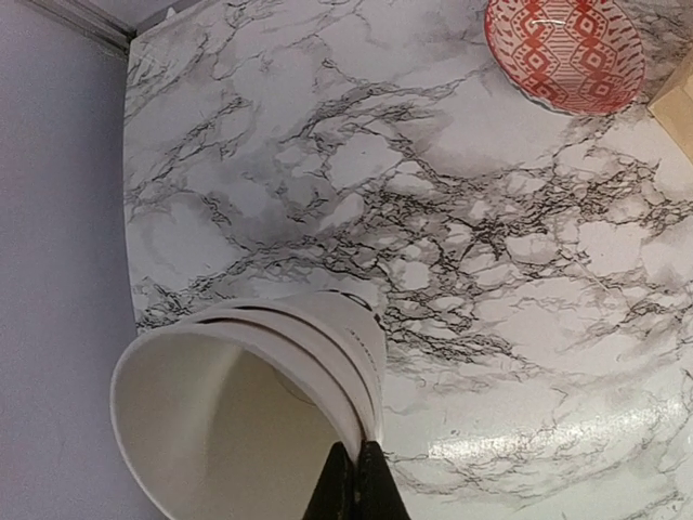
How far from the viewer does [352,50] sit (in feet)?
0.90

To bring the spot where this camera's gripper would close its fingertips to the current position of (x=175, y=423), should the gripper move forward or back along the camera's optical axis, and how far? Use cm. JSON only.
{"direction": "forward", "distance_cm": 3.1}

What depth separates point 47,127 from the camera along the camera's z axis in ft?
0.93

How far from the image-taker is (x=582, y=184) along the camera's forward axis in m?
0.23

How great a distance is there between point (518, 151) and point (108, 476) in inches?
20.14

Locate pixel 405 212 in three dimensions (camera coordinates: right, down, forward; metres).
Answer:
(0.039, -0.041, 0.269)

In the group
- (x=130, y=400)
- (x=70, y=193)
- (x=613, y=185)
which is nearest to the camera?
(x=130, y=400)

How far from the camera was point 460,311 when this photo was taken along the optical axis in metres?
0.26

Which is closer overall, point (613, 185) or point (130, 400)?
point (130, 400)

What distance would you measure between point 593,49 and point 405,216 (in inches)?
8.17

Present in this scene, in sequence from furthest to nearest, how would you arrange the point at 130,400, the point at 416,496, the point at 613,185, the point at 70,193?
1. the point at 70,193
2. the point at 416,496
3. the point at 613,185
4. the point at 130,400

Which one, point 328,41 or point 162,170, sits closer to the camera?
point 328,41

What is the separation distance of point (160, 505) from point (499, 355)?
23.7cm

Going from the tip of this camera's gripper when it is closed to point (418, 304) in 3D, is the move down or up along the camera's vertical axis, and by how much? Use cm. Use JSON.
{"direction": "up", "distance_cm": 2.5}

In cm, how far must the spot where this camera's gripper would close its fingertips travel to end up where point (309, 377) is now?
2.8

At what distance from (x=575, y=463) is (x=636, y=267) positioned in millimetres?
167

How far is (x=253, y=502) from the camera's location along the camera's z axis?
0.386 feet

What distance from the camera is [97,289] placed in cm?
34.2

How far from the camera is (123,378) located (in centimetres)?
9.5

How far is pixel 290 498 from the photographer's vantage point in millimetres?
121

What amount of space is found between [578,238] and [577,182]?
4.3 cm

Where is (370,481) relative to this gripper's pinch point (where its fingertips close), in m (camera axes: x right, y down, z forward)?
(0.003, -0.006, -0.022)

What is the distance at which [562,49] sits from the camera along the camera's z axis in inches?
8.71

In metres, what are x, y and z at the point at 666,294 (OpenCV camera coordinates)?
(0.248, 0.021, 0.216)

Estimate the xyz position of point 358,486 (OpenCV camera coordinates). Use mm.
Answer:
(1, 50, 74)

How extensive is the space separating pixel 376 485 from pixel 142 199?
0.37 metres

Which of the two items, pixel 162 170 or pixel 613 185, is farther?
pixel 162 170
